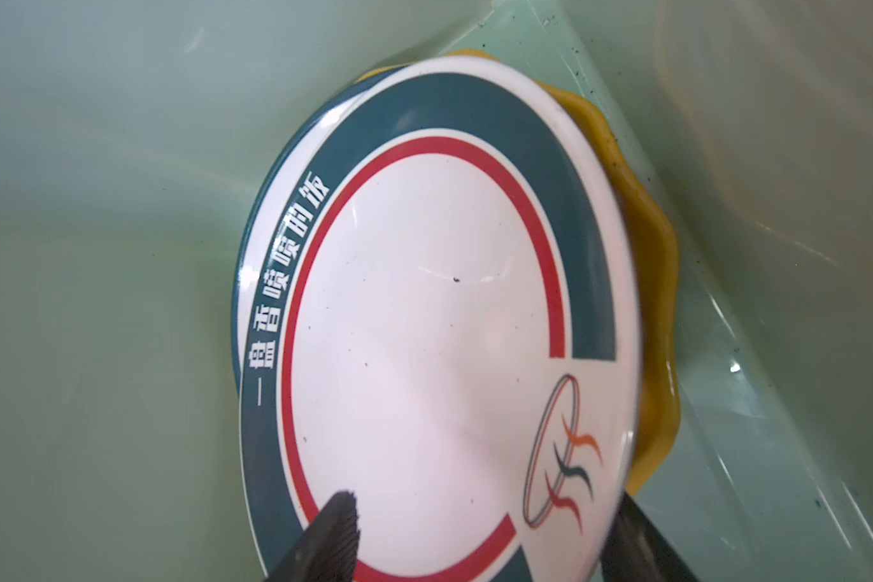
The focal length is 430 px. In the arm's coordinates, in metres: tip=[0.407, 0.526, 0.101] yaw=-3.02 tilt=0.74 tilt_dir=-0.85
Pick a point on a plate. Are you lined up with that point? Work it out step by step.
Plate: pixel (437, 304)
Where the gripper would land if lowered vertically: (486, 500)
Gap right in the picture ≈ -0.028 m
Gap up in the picture ≈ 0.046 m
Picture right, in the arm's axes = (cos(yaw), sin(yaw)) = (cos(-3.02), sin(-3.02)) = (-0.993, -0.121)
Picture up, in the arm's axes = (-sin(yaw), cos(yaw)) = (0.121, -0.993)
Move = gap right · picture right + gap up · picture up = -0.028 · (-0.993, -0.121) + 0.046 · (0.121, -0.993) = (0.033, -0.042) m
New position = tip + move = (0.407, 0.526) + (0.033, -0.042) = (0.440, 0.484) m
Distance to move = √(0.033² + (-0.042)²) = 0.053 m
Lined up (within 0.02 m)? 0.053 ≥ 0.02, so no
